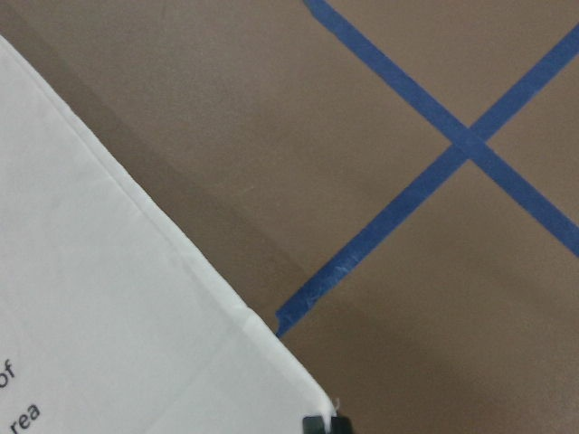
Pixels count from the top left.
depth order the surface at (288,376) vs the surface at (477,106) - farther:
The surface at (477,106)
camera range to the surface at (475,243):
19 cm
distance from the surface at (288,376) to the surface at (475,243):
10 cm
lens-to-surface at (548,233) distance:
18 cm
the surface at (75,382) → the surface at (181,363) length:
5 cm
the surface at (75,382) depth from viewpoint:
19 cm
estimated depth of the surface at (371,303):
19 cm
